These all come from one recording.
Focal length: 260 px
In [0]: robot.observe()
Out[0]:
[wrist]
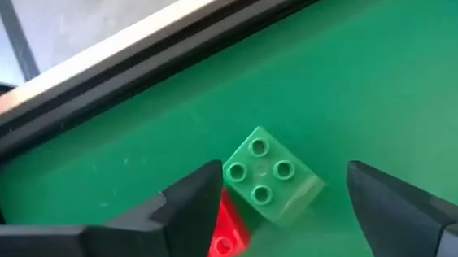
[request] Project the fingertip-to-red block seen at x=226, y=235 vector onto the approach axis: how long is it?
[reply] 0.3 inches
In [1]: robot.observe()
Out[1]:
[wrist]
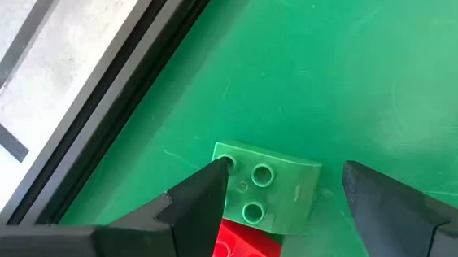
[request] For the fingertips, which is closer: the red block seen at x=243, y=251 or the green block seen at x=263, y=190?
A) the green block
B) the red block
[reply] A)
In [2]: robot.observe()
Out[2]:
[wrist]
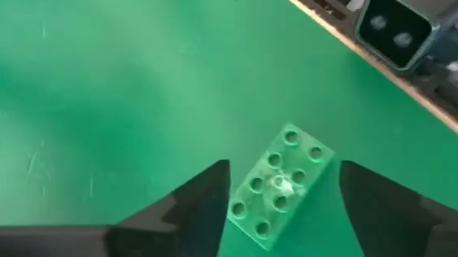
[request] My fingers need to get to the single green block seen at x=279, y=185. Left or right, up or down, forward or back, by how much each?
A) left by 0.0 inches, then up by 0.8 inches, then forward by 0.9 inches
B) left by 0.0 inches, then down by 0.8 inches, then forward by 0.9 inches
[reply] B)
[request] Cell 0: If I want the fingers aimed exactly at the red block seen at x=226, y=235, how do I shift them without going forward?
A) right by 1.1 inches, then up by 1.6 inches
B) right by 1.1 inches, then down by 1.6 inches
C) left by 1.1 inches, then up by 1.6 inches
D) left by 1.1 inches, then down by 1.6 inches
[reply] D)
